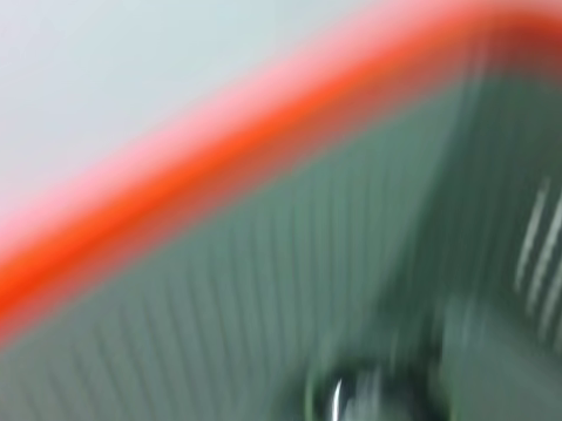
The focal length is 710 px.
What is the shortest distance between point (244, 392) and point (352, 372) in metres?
0.075

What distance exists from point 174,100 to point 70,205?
0.051 m

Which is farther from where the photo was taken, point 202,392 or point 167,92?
point 202,392

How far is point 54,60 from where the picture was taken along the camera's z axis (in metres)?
0.215

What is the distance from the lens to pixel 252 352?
1.146 feet

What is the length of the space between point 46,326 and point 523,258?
24.1cm

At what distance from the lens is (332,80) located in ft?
0.948

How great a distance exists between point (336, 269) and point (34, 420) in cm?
15.2

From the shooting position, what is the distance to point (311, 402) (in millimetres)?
399

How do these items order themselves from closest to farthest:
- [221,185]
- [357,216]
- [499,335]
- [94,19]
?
1. [94,19]
2. [221,185]
3. [357,216]
4. [499,335]

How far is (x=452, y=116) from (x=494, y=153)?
0.031 metres

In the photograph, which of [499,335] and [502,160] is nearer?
[502,160]

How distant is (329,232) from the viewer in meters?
0.331

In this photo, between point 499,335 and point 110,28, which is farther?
point 499,335

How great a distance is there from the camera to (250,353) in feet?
1.145

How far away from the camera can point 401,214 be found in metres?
0.359

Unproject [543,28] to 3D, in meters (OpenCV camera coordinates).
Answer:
(0.117, -0.081, 0.318)

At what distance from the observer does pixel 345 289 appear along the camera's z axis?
37.1 cm

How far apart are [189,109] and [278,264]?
9.2 cm

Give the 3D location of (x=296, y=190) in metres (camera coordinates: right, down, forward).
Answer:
(0.006, -0.008, 0.299)

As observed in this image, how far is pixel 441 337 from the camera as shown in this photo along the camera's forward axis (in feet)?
1.422

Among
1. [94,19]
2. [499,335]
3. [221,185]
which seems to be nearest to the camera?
[94,19]

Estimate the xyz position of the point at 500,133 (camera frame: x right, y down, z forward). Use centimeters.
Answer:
(10.4, -3.7, 33.9)
